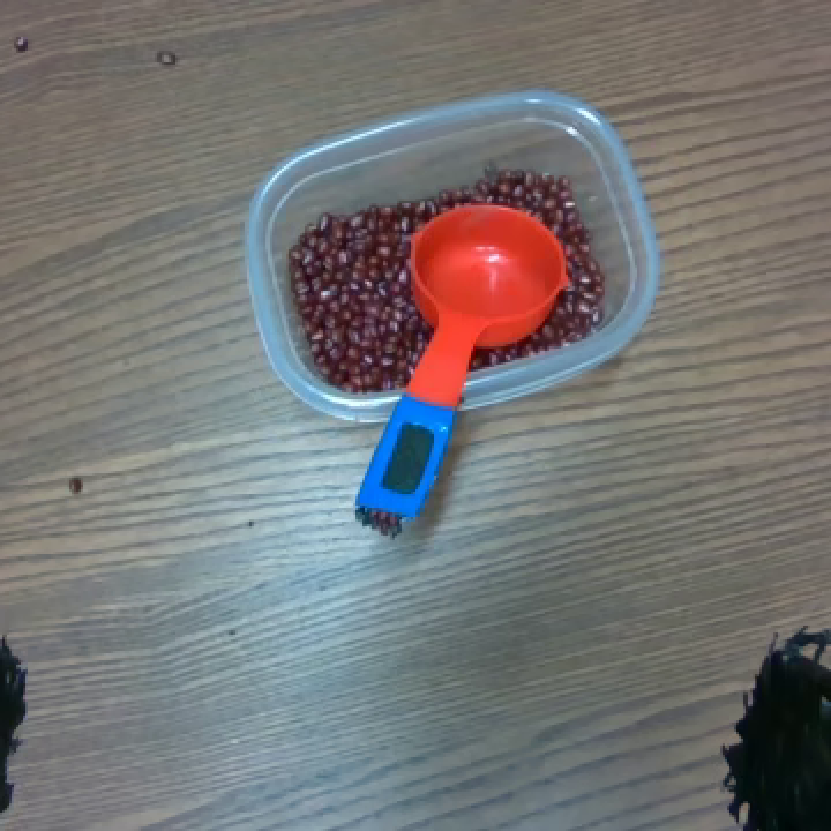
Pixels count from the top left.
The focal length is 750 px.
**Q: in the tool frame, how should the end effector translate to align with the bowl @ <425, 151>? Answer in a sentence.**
Lining up the fingers on the bowl @ <425, 151> means moving them 0.013 metres to the right and 0.040 metres up.

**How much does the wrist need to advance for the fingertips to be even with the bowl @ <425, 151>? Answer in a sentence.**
The approach depth from the fingertips to the bowl @ <425, 151> is about 0.262 metres.

